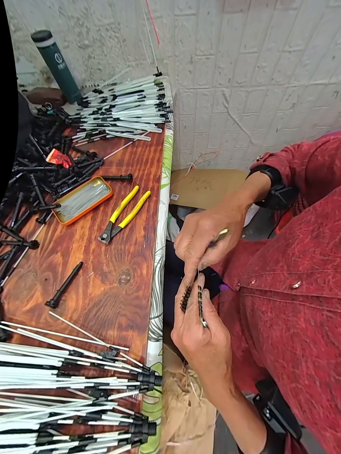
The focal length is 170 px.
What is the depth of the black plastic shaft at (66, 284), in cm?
33.7
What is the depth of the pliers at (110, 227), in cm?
40.3
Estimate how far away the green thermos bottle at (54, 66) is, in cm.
58.4
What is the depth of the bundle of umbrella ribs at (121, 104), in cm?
56.2
